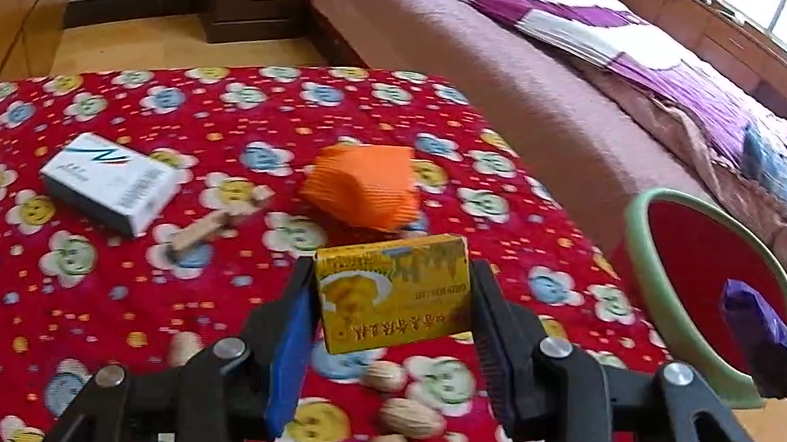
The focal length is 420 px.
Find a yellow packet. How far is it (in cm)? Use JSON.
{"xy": [390, 293], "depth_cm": 10.3}
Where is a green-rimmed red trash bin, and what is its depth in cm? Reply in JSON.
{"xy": [682, 247], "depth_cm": 40.8}
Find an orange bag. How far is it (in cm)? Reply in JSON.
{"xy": [363, 185], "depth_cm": 25.0}
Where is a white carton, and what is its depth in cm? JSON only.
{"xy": [117, 185], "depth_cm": 21.3}
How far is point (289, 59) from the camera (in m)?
1.579
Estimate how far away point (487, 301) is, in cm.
9.7
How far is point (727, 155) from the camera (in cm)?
67.4
